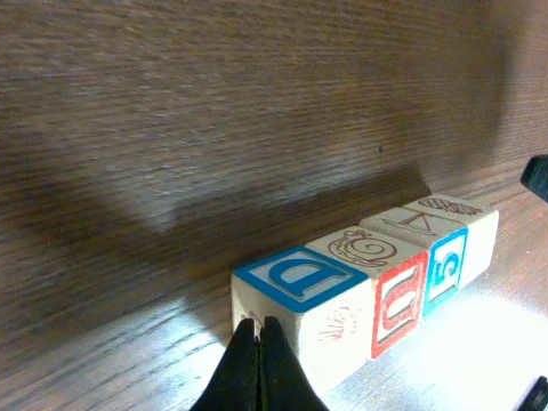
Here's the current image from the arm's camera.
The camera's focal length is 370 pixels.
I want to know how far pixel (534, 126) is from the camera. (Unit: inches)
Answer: 10.4 in.
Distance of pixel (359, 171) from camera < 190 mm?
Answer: Yep.
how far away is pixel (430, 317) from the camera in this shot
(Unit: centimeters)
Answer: 22.0 cm.
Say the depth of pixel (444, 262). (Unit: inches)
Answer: 5.4 in.
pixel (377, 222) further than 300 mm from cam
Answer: Nope.
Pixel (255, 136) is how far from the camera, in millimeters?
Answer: 107 mm.
